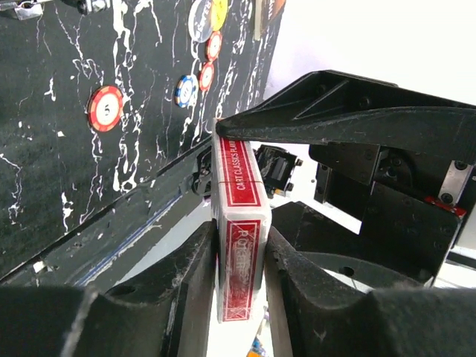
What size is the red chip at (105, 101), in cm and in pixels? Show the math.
True size ≈ 3.9 cm
Edge pixels: (105, 85), (105, 131)
Size in pixels = 131 − 85 = 46 px
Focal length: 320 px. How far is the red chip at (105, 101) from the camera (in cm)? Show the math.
Depth = focal length × true size / size in pixels = 320 × 3.9 / 46 = 27.1 cm
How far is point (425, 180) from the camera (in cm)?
17.9
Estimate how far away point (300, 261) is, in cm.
8.8
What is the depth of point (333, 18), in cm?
69.9
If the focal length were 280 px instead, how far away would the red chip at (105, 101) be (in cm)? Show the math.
Depth = focal length × true size / size in pixels = 280 × 3.9 / 46 = 23.7 cm
